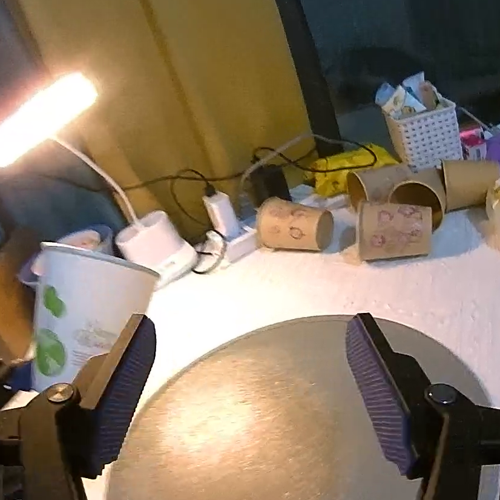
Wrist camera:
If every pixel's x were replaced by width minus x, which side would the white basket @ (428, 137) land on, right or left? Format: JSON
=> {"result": "left"}
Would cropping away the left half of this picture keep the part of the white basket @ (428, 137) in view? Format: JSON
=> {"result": "yes"}
